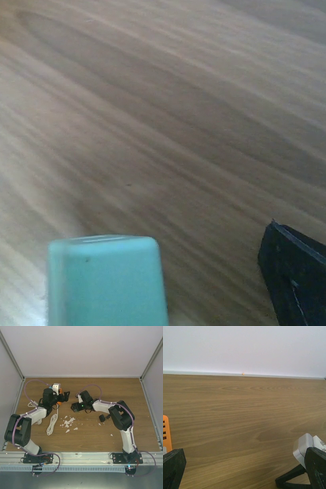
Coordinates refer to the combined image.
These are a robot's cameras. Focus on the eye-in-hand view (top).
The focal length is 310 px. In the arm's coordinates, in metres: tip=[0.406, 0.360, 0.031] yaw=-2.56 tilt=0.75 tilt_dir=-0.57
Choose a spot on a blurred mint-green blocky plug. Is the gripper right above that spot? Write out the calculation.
Blurred mint-green blocky plug: pixel (105, 278)
Where the gripper would land: (119, 243)
Gap right in the image ≈ 0.005 m, after correcting for the viewing angle (in raw pixels, the point is left of the landing spot)
Gap up in the image ≈ -0.006 m
Image right, in the arm's axes = (cos(yaw), sin(yaw)) = (cos(-2.56), sin(-2.56)) = (-0.836, -0.549)
Image up, in the arm's axes = (-sin(yaw), cos(yaw)) = (0.549, -0.836)
Move = gap right × image right + gap up × image up = 0.005 × (-0.836, -0.549) + (-0.006) × (0.549, -0.836) = (-0.007, 0.002) m
Target = tip + move = (0.406, 0.360) + (-0.007, 0.002) = (0.399, 0.362) m
Distance to move = √((-0.007)² + 0.002²) = 0.007 m
Lined up (within 0.02 m)? 0.007 < 0.02, so yes
